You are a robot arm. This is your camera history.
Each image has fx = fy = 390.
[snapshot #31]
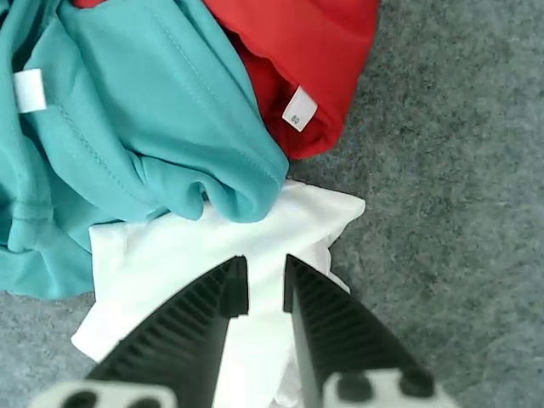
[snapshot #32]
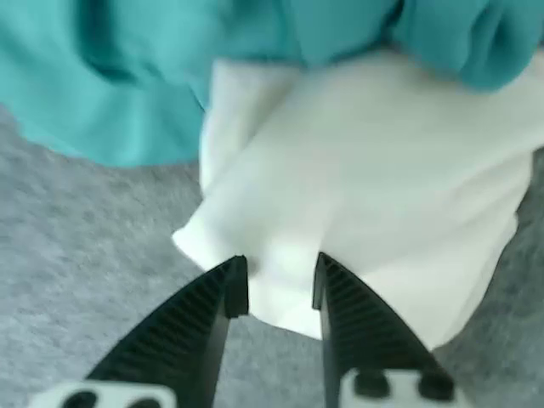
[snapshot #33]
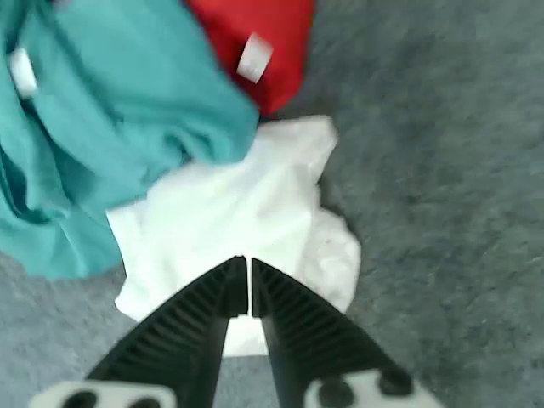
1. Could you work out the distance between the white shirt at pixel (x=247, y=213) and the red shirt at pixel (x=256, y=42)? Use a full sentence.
The real-world distance between the white shirt at pixel (x=247, y=213) and the red shirt at pixel (x=256, y=42) is approximately 9.0 cm.
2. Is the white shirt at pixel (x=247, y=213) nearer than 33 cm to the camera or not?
yes
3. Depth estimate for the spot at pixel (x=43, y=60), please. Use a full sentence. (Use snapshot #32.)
The spot at pixel (x=43, y=60) has a depth from the camera of 12.3 cm.
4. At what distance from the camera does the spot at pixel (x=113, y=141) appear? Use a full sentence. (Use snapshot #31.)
The spot at pixel (x=113, y=141) lies at roughly 12.5 cm from the camera.
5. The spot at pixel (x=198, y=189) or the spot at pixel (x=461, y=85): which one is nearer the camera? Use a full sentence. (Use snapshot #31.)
Looking at the spot at pixel (x=198, y=189) and the spot at pixel (x=461, y=85), what sits nearer the lens is the spot at pixel (x=198, y=189).
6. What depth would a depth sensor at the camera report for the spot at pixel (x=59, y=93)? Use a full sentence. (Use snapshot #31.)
The scene depth at the spot at pixel (x=59, y=93) is 11.8 cm.
